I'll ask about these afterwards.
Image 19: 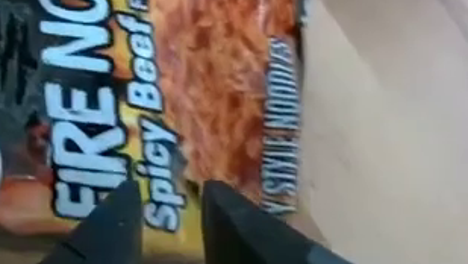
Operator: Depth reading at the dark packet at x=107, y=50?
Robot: approx. 120 millimetres
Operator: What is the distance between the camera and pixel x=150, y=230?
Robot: approx. 117 millimetres
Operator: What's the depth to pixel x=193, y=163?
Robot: approx. 125 millimetres
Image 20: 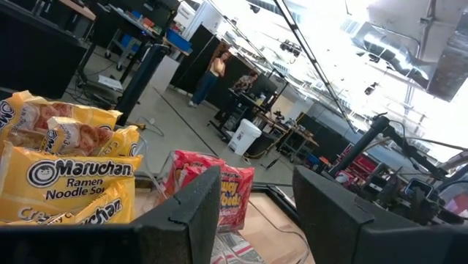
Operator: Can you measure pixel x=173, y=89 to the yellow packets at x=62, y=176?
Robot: approx. 5660 millimetres
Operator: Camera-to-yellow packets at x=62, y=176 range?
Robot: approx. 214 millimetres
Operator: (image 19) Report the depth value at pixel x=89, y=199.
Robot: approx. 113 millimetres
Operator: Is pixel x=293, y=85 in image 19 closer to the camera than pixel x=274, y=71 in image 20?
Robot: yes
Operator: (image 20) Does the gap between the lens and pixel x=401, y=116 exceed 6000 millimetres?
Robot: no
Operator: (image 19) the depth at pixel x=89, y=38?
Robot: approx. 119 millimetres
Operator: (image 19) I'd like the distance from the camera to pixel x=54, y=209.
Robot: approx. 110 millimetres
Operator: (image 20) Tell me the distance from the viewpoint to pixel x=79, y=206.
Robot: approx. 232 millimetres
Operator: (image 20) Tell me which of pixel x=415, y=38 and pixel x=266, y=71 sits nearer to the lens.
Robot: pixel x=415, y=38
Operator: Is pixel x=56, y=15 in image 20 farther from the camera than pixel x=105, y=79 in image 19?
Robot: yes
